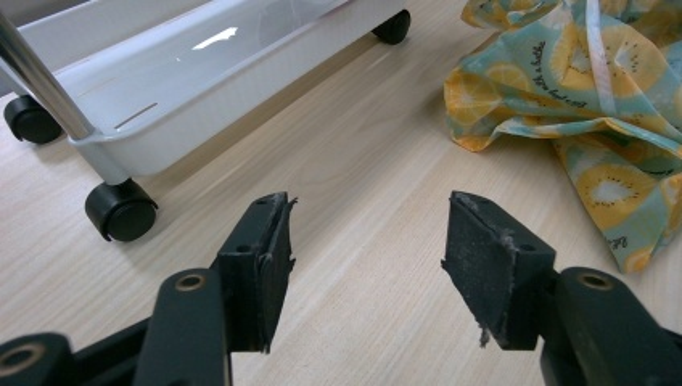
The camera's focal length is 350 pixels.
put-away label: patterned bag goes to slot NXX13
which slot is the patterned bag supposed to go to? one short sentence it goes to slot NXX13.
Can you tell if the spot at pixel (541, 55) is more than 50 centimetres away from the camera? No
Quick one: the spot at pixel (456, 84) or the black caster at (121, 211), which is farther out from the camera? The spot at pixel (456, 84)
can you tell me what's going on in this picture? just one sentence two black gripper jaws are open over a pale wood-look surface, with a white wheeled cart on the left and a crumpled fruit-print bag on the right.
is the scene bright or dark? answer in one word bright
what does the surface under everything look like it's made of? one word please wood
